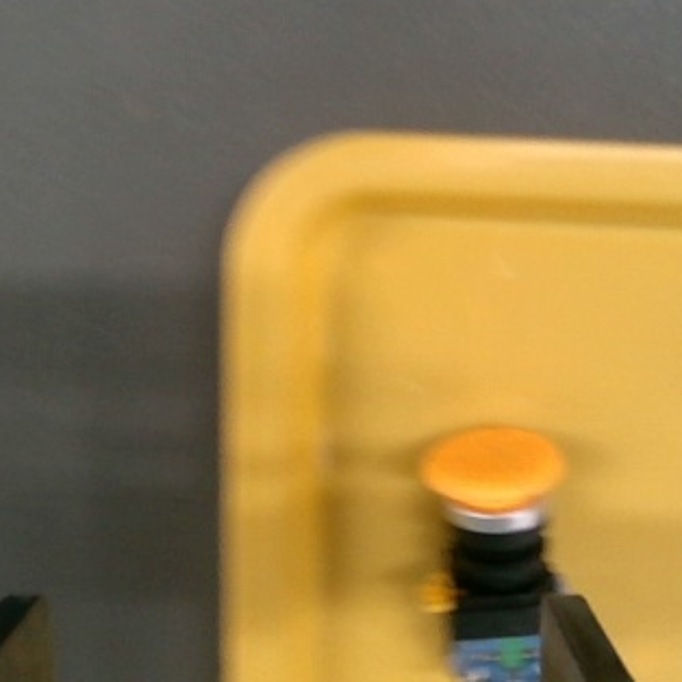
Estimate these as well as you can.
Q: Could you tell me whether the yellow button would fit into a gap 2 cm wide?
A: No
